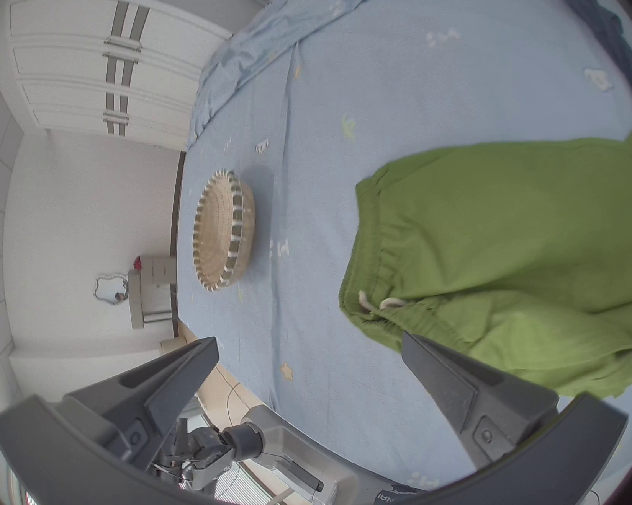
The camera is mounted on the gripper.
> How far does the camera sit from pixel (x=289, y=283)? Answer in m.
About 0.345 m.
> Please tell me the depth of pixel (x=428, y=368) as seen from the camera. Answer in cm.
About 6.9 cm.
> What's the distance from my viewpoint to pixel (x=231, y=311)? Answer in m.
About 0.490 m.
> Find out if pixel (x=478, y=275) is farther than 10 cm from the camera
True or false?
True.
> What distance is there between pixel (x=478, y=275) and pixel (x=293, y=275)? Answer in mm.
About 265 mm.
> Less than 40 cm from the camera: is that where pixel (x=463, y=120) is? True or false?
True.
